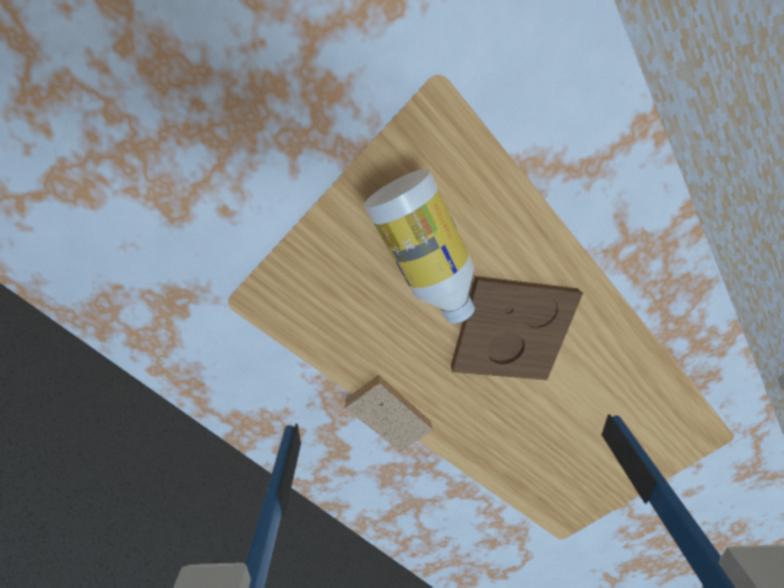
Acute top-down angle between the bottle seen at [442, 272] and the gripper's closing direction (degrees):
64
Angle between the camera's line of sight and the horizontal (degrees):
63
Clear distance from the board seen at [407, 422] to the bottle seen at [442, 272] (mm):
110
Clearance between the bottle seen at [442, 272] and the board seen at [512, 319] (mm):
12
